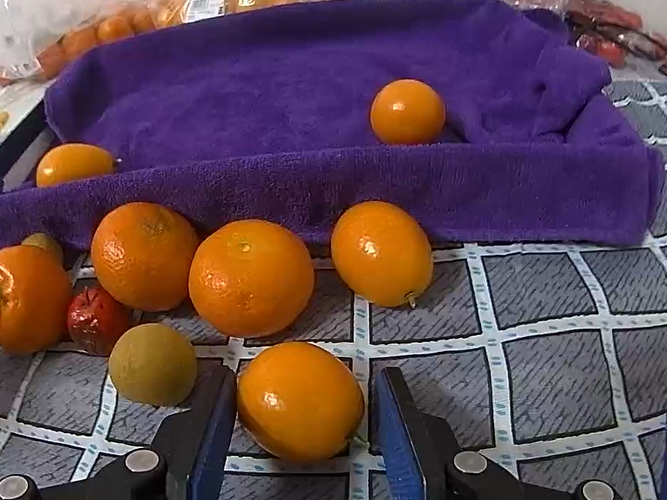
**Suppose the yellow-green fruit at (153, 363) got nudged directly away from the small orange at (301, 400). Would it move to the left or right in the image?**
left

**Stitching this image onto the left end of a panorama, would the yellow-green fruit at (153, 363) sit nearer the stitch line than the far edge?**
no

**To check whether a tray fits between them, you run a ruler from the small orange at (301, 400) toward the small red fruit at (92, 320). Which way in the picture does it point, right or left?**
left

